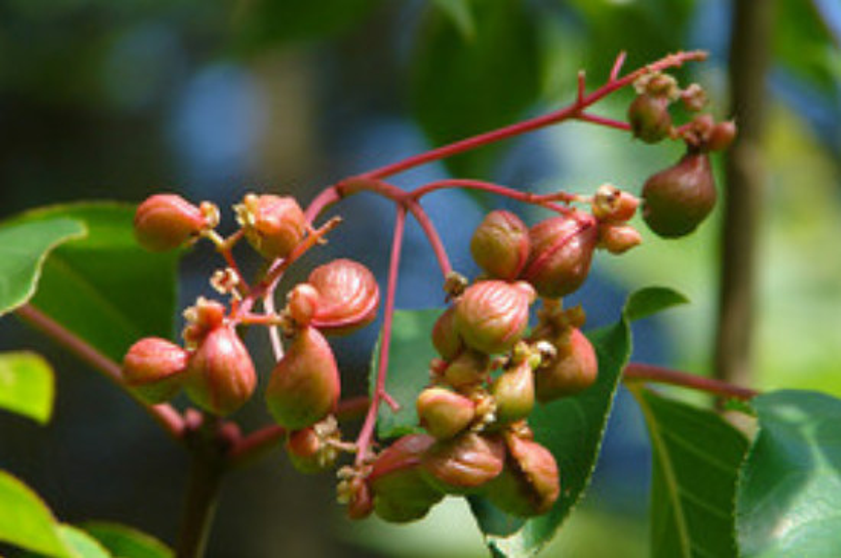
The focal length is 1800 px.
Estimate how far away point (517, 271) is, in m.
0.215
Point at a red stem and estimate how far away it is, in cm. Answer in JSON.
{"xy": [384, 343], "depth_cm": 22.4}
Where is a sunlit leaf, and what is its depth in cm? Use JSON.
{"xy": [691, 477], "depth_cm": 25.2}
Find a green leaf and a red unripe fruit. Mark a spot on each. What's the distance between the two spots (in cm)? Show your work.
Green leaf: pixel (572, 434), depth ≈ 22.7 cm
Red unripe fruit: pixel (303, 381), depth ≈ 20.5 cm
Gap across the image ≈ 3.3 cm
Depth gap = 22.7 − 20.5 = 2.2 cm
Distance = √(gap across the image² + depth gap²) = √(3.3² + 2.2²) = 4.0 cm
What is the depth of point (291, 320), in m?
0.207
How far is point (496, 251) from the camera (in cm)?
21.3
